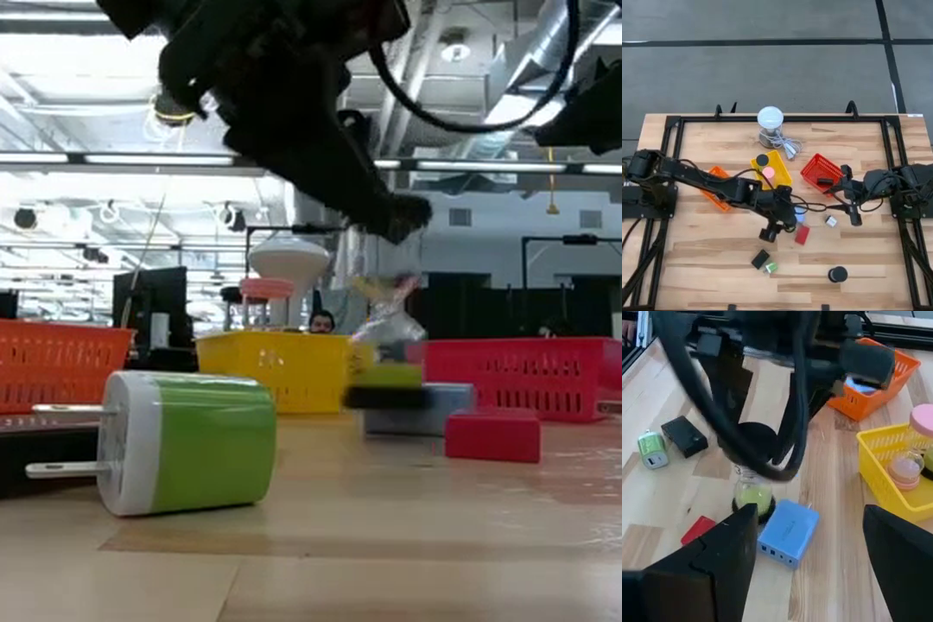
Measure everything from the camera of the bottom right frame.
Query: How far must the end effector travel sideways and vertically to aim directly at the light-blue block at (788, 531)? Roughly is fine. Don't use digits.
Result: left six millimetres, then down ninety-eight millimetres
Query: Advance the TCP 300 millimetres along its approach direction: would it remain short of the light-blue block at (788, 531)? Return a boolean.
Result: false
